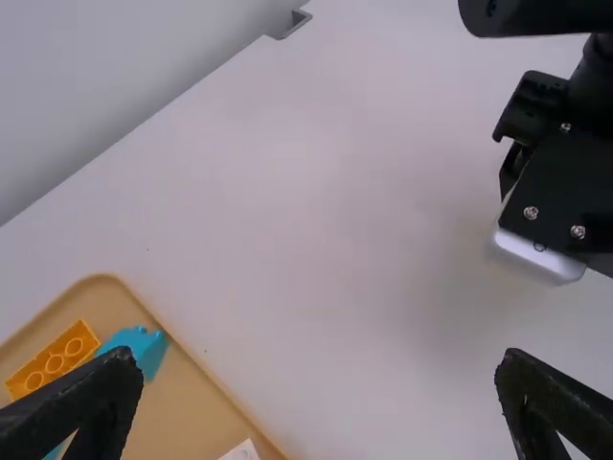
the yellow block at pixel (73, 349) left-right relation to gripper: left
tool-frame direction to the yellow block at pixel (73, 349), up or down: down
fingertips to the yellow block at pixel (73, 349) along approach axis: 0.14 m
